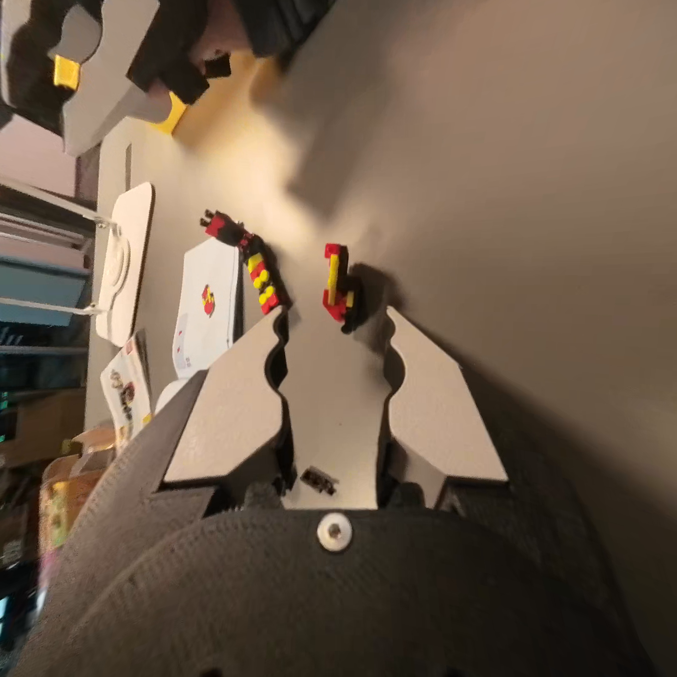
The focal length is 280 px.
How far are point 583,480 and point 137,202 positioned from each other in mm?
535

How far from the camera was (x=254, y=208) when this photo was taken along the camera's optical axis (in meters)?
0.24

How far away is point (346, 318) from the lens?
16.0 centimetres

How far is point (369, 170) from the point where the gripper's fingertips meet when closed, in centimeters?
8.9

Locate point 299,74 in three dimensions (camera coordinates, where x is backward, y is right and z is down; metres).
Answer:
(-0.216, -0.029, -0.201)

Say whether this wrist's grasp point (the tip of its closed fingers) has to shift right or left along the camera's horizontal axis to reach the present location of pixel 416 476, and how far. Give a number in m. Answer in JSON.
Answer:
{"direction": "right", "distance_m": 0.019}

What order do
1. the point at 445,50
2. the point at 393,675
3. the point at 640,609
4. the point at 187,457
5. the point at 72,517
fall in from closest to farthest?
1. the point at 393,675
2. the point at 187,457
3. the point at 640,609
4. the point at 445,50
5. the point at 72,517

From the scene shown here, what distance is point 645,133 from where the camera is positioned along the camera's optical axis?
0.10 metres

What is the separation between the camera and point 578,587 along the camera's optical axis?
0.155 ft

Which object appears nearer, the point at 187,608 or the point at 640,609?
the point at 187,608

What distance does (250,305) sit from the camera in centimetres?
22.9

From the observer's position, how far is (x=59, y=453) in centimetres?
202.4

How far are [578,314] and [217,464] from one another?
131mm

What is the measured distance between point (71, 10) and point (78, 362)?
4214 millimetres

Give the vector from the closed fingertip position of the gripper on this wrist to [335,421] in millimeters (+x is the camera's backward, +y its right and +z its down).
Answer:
(-17, -2, 65)

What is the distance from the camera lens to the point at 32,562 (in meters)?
2.64

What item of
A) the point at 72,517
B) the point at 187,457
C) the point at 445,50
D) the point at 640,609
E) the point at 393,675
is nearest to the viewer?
the point at 393,675

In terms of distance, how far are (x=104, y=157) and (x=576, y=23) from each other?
0.74 m

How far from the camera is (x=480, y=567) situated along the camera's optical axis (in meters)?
0.05

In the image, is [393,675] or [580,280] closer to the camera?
[393,675]

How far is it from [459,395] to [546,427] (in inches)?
2.15

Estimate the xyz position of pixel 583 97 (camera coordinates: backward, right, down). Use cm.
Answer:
(-11.1, 9.6, -9.4)

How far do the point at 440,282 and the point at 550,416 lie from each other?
72mm

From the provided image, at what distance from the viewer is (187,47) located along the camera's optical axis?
0.16 m

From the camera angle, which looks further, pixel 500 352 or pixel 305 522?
pixel 500 352

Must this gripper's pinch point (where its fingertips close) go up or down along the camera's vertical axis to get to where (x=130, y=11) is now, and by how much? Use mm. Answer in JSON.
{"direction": "up", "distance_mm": 159}

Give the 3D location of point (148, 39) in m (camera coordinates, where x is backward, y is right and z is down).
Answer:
(-0.156, -0.104, -0.164)
